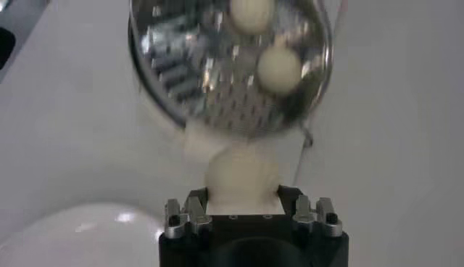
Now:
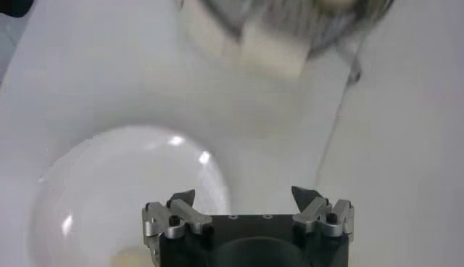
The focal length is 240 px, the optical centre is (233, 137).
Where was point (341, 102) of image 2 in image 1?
[297, 164]
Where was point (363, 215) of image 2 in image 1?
out of view
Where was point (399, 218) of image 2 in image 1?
out of view
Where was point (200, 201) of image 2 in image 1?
out of view
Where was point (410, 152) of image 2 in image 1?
[353, 222]
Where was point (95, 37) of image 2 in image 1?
[55, 117]
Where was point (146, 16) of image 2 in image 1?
[107, 96]
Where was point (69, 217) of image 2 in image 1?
out of view
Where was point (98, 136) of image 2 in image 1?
[50, 215]
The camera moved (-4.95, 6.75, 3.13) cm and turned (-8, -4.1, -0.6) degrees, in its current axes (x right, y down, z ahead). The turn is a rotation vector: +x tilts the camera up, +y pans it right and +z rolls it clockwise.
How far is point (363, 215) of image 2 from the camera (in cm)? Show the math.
Same point in image 1: out of view, so can't triangulate
Depth ~ 41.2 cm
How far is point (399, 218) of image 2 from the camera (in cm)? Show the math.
Same point in image 1: out of view, so can't triangulate
Depth ~ 35.9 cm
